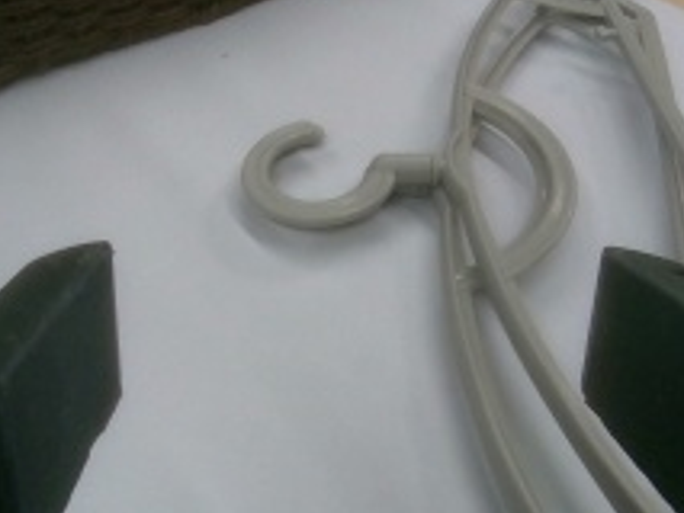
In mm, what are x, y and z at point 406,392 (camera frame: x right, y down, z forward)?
(21, 46, 238)

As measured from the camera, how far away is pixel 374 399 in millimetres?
237

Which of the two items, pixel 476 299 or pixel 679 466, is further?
pixel 476 299

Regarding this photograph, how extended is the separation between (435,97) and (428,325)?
14.5 centimetres

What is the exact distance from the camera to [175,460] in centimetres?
21.7

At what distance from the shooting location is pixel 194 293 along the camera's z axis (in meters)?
0.26

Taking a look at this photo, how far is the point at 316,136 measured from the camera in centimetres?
32.2

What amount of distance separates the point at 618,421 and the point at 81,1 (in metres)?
0.34

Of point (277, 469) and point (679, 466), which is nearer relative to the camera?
point (679, 466)

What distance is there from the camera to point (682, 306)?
0.288 ft

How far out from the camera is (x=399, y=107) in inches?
13.75

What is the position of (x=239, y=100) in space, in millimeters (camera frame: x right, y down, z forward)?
(-52, -78, 347)

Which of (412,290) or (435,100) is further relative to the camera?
(435,100)

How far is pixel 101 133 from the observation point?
32.5cm

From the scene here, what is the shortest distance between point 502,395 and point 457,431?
22 millimetres

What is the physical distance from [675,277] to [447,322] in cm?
16.3

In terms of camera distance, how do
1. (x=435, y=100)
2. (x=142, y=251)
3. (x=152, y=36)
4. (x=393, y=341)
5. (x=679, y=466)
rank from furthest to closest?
(x=152, y=36), (x=435, y=100), (x=142, y=251), (x=393, y=341), (x=679, y=466)

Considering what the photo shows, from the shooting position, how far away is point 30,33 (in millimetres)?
336

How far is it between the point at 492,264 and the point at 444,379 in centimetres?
4.6

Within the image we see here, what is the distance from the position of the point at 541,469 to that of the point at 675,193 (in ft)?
0.48

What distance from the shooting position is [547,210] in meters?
0.28

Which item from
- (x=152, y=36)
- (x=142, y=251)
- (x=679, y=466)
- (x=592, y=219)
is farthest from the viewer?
(x=152, y=36)

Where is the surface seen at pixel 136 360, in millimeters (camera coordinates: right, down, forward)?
(-72, 37, 241)
